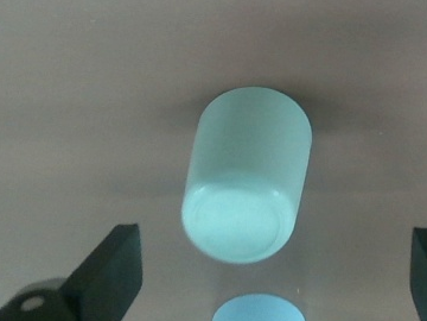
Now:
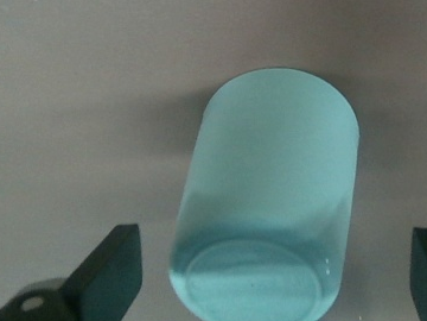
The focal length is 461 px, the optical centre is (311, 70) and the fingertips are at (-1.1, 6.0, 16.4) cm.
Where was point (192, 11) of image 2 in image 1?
[199, 41]
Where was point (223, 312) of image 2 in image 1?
[213, 242]
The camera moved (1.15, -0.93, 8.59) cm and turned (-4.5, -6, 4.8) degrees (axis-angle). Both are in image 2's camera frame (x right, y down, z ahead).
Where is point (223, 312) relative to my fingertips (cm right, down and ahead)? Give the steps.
In image 1: (213, 242)
Lens distortion: small
With the camera's turn undone = (213, 242) rotated by (4.5, 6, -4.8) degrees = (277, 205)
Disparity in y = 205 − 312 = -107 px
Pixels from centre = 205 − 70 = 135 px
Depth = (focal length × move down − pixels from centre × move ahead) ÷ disparity = (461 × (-0.93) − 135 × 8.59) ÷ (-107) = (-428.73 − 1159.65) ÷ (-107) = -1588.38 ÷ (-107) = 14.8 cm
Right of the camera = (x − centre x) × depth ÷ focal length = (223 − 311) × 14.8 ÷ 461 = -2.8 cm
Down from the camera = (y − centre y) × depth ÷ focal length = (312 − 70) × 14.8 ÷ 461 = 7.8 cm
From the fingertips = (right, down, depth) − fingertips = (-2.8, 7.8, 14.8) − (-1.1, 6.0, 16.4) = (-1.7, 1.8, -1.6) cm
Between the fingers? maybe
